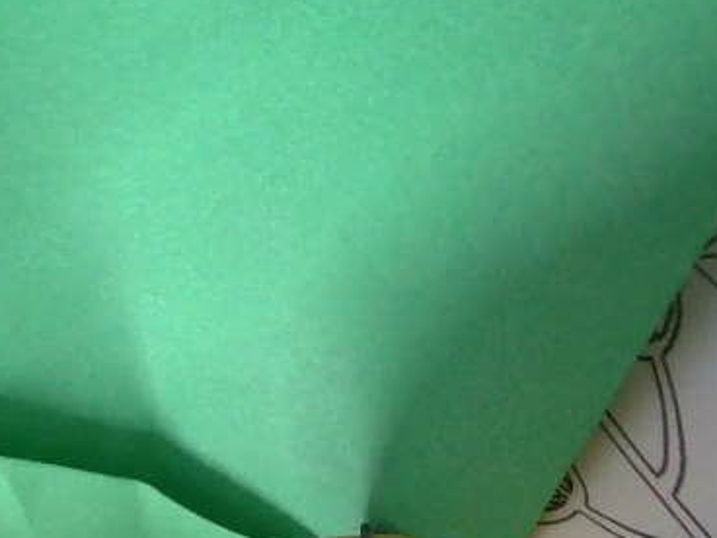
Input: Give me the depth of the surface at (x=242, y=221). I need it in centimeters.
Output: 7.8 cm
Input: Tell me if the surface at (x=215, y=55) is farther away than the surface at (x=104, y=535). Reply YES or NO.
Output: NO
Input: The surface at (x=242, y=221) from the surface at (x=215, y=55), distance? I need it in centimeters.
Output: 1.7 cm
Input: what is distance of the surface at (x=88, y=433) to the camera
I need it in centimeters.
Output: 9.9 cm
